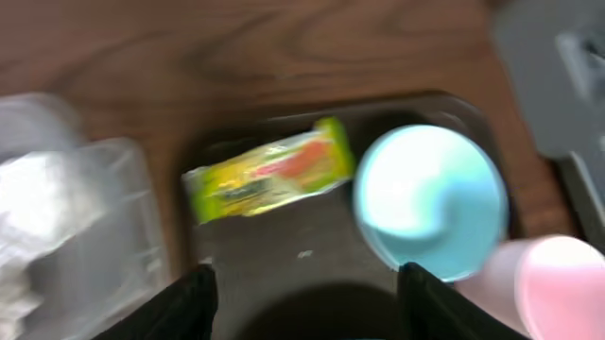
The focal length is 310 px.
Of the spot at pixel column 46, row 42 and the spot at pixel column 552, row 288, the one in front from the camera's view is the spot at pixel column 552, row 288.
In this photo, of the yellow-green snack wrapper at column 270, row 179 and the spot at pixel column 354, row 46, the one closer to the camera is the yellow-green snack wrapper at column 270, row 179.
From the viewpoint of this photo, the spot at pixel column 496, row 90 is 323 mm away.
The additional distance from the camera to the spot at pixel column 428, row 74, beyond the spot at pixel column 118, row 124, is 53 mm.
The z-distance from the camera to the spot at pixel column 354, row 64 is 307 mm.
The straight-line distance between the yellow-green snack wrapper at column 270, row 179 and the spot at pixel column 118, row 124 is 141 mm.
